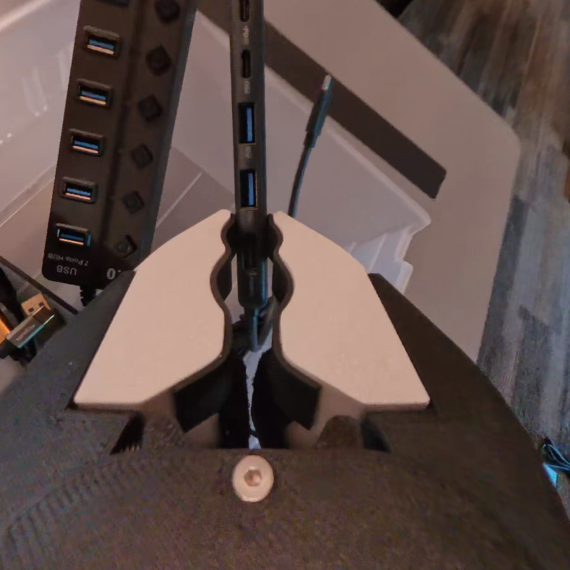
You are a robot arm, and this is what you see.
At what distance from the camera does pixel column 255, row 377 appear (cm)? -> 23.1
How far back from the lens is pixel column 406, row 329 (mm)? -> 84
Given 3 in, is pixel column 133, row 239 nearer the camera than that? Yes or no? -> No
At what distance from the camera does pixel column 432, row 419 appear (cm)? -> 6.8
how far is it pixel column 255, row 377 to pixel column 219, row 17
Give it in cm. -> 30.2
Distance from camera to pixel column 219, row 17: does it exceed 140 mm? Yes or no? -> Yes
